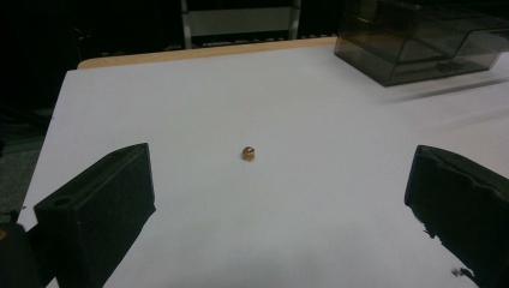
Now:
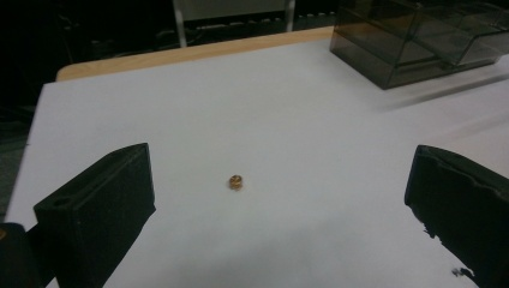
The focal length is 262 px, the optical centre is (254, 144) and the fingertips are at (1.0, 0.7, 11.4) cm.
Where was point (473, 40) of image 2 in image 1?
[468, 34]
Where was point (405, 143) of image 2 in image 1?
[405, 135]
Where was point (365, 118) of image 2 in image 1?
[368, 110]
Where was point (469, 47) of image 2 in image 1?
[466, 39]
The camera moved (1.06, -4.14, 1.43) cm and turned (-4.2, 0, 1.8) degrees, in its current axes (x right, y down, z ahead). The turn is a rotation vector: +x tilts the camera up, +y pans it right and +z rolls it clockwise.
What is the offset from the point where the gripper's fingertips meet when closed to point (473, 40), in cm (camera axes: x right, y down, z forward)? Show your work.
Match in image 1: (468, 34)
Lens distortion: small
With the camera's turn undone = (468, 34) rotated by (4.2, 0, -1.8) degrees = (472, 4)
Shift in y = 4 − 40 = -36 px
Pixels from centre = 4 − 144 = -140 px
Depth = (focal length × move down − pixels from centre × move ahead) ÷ shift = (262 × (-4.14) − (-140) × 1.43) ÷ (-36) = (-1084.68 − (-200.2)) ÷ (-36) = -884.48 ÷ (-36) = 24.6 cm
Right of the camera ≈ 20.9 cm
Down from the camera ≈ -9.9 cm
Offset = (right, down, depth) − fingertips = (20.9, -9.9, 24.6) − (1.0, 0.7, 11.4) = (19.9, -10.6, 13.2) cm
If I closed now, would that point be between the fingertips? no
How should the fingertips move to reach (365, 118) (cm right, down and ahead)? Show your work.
Match in image 1: (368, 110)
Lens distortion: small
With the camera's turn undone = (368, 110) rotated by (4.2, 0, -1.8) degrees = (368, 87)
Shift in y = 87 − 118 = -31 px
Pixels from centre = 87 − 144 = -57 px
Depth = (focal length × move down − pixels from centre × move ahead) ÷ shift = (262 × (-4.14) − (-57) × 1.43) ÷ (-31) = (-1084.68 − (-81.51)) ÷ (-31) = -1003.17 ÷ (-31) = 32.4 cm
Right of the camera = (x − centre x) × depth ÷ focal length = (365 − 254) × 32.4 ÷ 262 = 13.7 cm
Down from the camera = (y − centre y) × depth ÷ focal length = (118 − 144) × 32.4 ÷ 262 = -3.2 cm
Offset = (right, down, depth) − fingertips = (13.7, -3.2, 32.4) − (1.0, 0.7, 11.4) = (12.7, -3.9, 21.0) cm
If I closed now, would that point be between the fingertips? no
